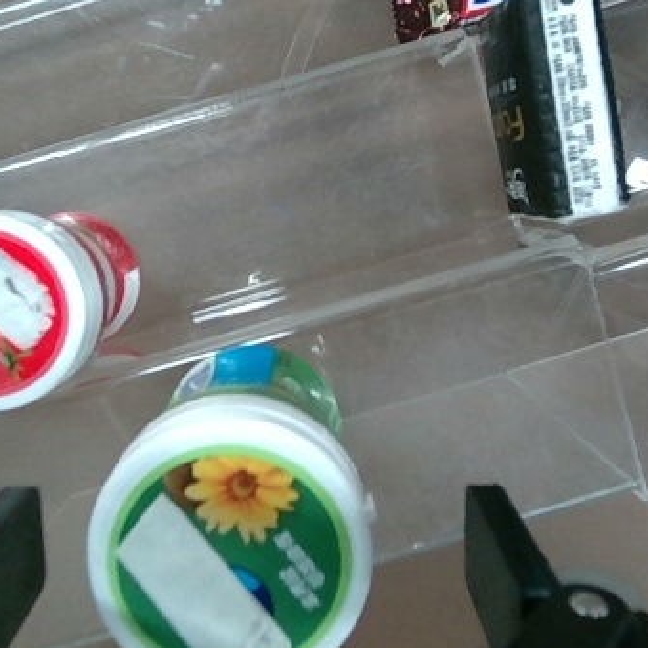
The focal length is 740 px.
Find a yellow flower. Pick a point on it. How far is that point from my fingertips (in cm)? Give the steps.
Where the fingertips would meet: at (256, 495), depth ~ 15.5 cm
Yellow flower: at (239, 492), depth ~ 13.7 cm
Ahead = object depth - fingertip depth = 13.7 - 15.5 = -1.8 cm
Right of the fingertips ~ -0.2 cm
Down from the fingertips ~ -0.7 cm
Total distance = sqrt(ahead**2 + right**2 + down**2) = sqrt((-1.8)**2 + (-0.2)**2 + (-0.7)**2) = 1.9 cm
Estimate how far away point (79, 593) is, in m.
0.225
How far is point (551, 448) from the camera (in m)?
0.225
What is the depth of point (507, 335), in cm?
22.5
